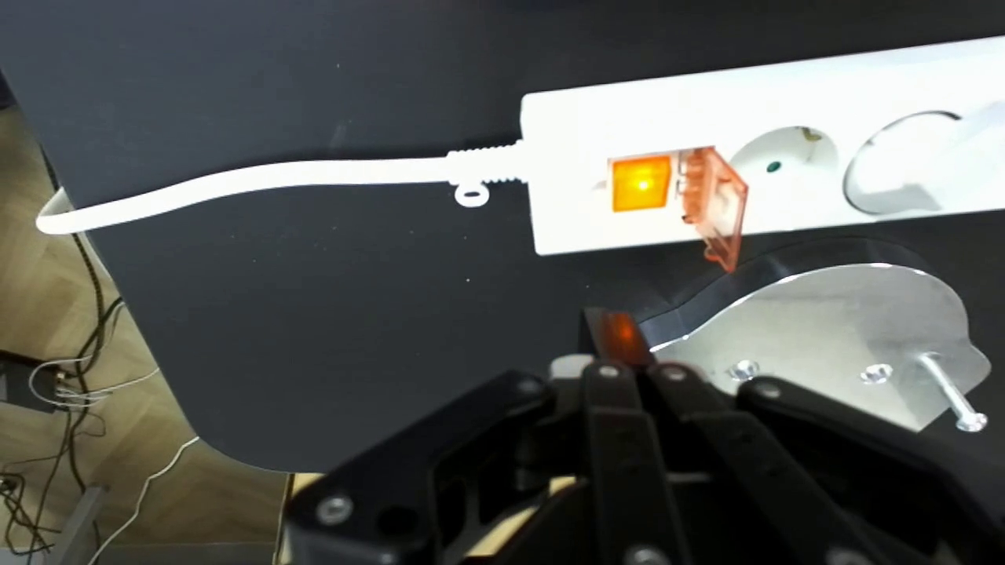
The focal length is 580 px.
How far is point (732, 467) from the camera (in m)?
0.090
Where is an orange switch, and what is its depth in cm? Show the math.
Pixel: (641, 187)
Opposite edges: (612, 186), (669, 180)
Span in pixels = √((669 - 612)² + (186 - 180)²) = 57 px
Physical span ≈ 2.0 cm
Distance from the camera = focal length · physical span / span in pixels = 580 · 2.0 / 57 = 20.4 cm
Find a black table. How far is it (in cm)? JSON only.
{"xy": [338, 314], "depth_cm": 29.2}
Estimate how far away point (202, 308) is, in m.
0.288
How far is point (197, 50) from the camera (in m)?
0.205
